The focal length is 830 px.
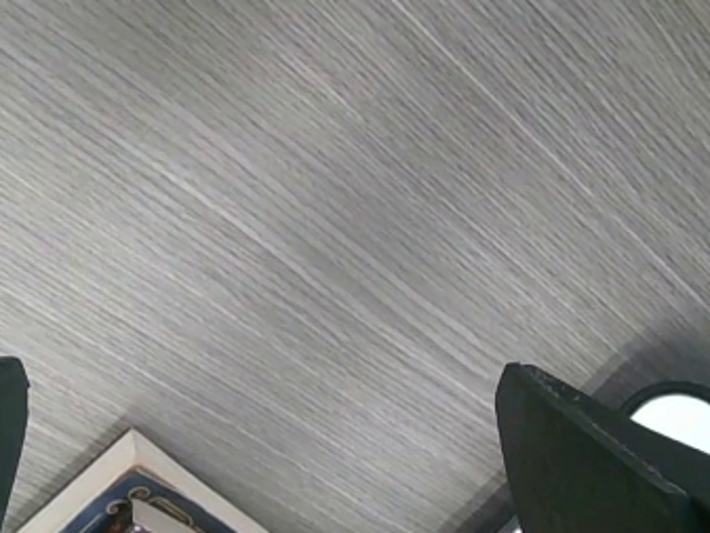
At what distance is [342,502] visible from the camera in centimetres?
35.0

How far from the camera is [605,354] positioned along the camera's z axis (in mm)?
359

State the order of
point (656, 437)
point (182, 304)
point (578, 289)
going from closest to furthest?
1. point (656, 437)
2. point (182, 304)
3. point (578, 289)

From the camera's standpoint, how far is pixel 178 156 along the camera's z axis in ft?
0.89

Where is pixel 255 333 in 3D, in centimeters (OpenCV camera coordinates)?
(-3.7, 2.5, 30.5)

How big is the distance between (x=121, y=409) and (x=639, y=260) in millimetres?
213

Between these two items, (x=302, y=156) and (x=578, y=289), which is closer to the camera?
(x=302, y=156)

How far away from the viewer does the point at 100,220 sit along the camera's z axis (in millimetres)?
270

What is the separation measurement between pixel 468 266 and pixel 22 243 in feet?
0.54

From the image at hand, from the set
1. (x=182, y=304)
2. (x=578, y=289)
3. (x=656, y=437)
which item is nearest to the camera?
(x=656, y=437)

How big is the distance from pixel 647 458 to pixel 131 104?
0.674 feet

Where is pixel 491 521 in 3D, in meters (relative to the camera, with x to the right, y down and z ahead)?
(0.061, 0.115, 0.379)

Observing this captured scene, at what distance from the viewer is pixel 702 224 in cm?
34.5

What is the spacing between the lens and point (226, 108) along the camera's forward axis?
0.27 metres

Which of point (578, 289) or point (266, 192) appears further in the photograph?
point (578, 289)

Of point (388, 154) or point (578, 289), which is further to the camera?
point (578, 289)

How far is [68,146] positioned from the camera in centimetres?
25.8

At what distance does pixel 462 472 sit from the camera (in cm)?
36.3

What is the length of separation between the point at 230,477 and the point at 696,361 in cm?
20.9

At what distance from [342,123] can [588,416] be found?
0.18m

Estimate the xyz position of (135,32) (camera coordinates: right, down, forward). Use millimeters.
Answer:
(-68, -72, 250)

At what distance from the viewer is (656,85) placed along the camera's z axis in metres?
0.31

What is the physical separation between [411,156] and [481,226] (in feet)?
0.14
